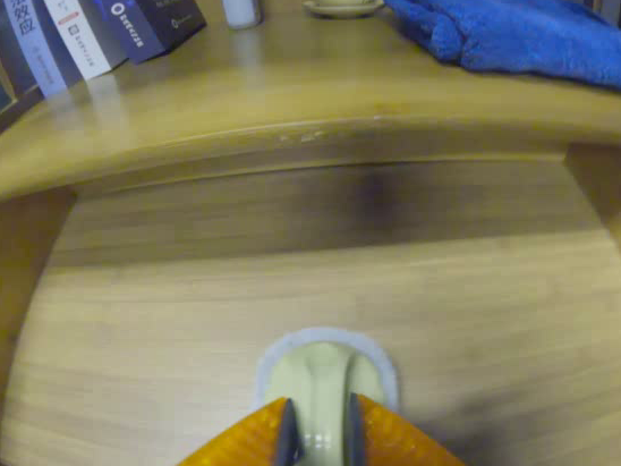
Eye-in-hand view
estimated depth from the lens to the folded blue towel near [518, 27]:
6.2 inches
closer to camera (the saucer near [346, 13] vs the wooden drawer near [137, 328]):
the wooden drawer
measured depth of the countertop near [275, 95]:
7.2 inches
